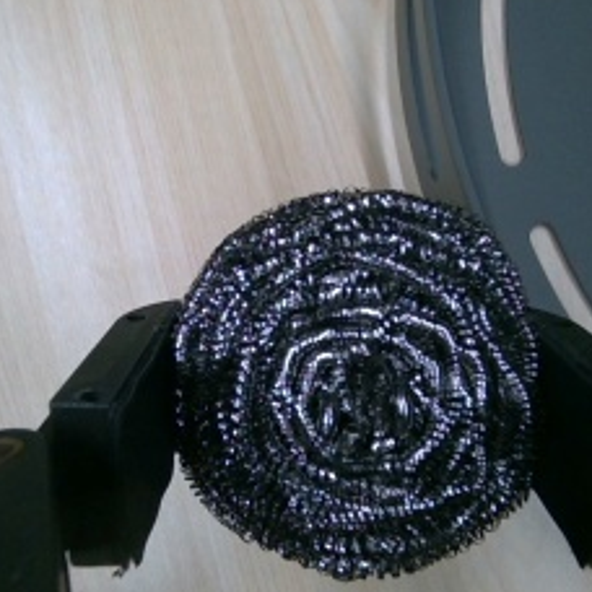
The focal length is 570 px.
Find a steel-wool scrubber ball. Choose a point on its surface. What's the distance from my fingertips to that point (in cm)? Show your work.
Where the fingertips would meet: pixel (329, 331), depth ≈ 11.2 cm
Steel-wool scrubber ball: pixel (357, 357), depth ≈ 6.6 cm
Forward = object depth - fingertip depth = 6.6 - 11.2 = -4.6 cm
Right of the fingertips ≈ 0.0 cm
Down from the fingertips ≈ 0.0 cm
Total distance = sqrt(forward^2 + right^2 + down^2) = sqrt((-4.6)^2 + 0.0^2 + 0.0^2) = 4.6 cm
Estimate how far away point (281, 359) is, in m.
0.07
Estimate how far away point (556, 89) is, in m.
0.18
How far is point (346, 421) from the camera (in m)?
0.07
